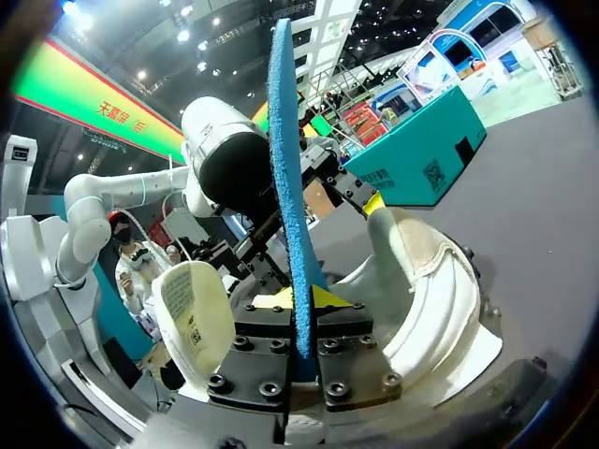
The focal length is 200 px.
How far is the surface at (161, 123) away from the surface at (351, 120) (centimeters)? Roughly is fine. about 667 cm
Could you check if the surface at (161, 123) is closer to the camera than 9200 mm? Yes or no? yes
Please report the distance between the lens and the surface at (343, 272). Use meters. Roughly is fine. about 0.33 m
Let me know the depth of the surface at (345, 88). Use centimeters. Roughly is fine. about 721 cm
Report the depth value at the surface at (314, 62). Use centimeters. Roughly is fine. about 604 cm
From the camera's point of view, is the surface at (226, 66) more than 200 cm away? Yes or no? yes
